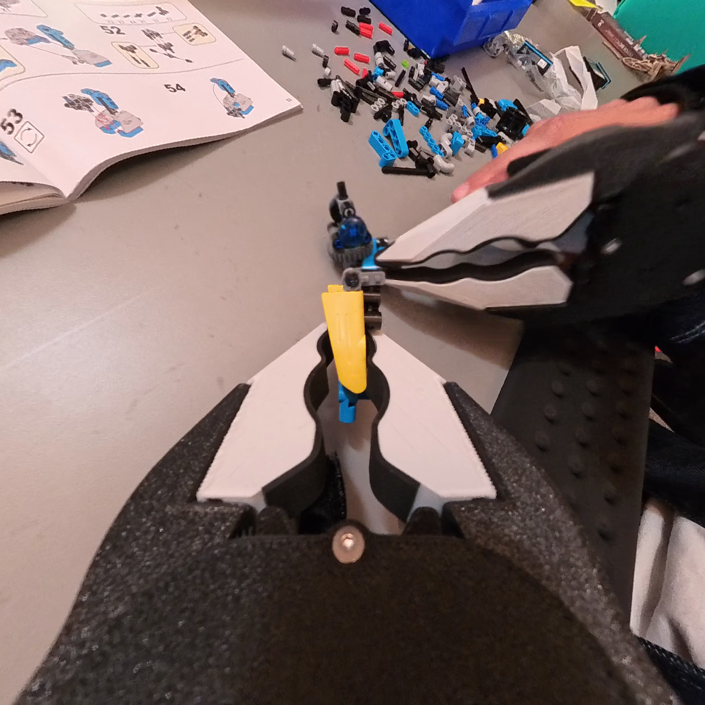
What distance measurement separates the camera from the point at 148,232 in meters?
0.161

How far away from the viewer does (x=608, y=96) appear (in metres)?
0.574

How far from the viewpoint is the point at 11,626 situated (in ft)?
0.322

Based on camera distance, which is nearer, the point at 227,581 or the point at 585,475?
the point at 227,581

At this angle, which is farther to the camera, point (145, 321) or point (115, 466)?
point (145, 321)

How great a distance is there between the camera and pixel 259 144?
0.211 meters

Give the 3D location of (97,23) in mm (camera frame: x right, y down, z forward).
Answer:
(-164, -212, 190)

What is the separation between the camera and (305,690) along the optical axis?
37mm

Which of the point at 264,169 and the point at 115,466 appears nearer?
the point at 115,466

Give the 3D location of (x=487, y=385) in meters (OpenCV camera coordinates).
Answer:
(0.094, 0.023, 0.208)

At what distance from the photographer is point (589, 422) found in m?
0.194

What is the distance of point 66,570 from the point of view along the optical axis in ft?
0.351

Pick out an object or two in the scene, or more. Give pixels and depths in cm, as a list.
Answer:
- open instruction booklet (133, 87): 17.9 cm
- small brick assembly (353, 236): 16.3 cm
- blue bin (450, 22): 31.4 cm
- grey table (152, 305): 14.9 cm
- small blue connector (348, 404): 12.6 cm

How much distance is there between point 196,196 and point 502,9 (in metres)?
0.446

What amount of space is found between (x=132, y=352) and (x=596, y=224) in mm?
228

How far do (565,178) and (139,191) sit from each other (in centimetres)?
21.5

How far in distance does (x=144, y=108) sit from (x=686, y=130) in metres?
0.263

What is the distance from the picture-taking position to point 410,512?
7.2 cm
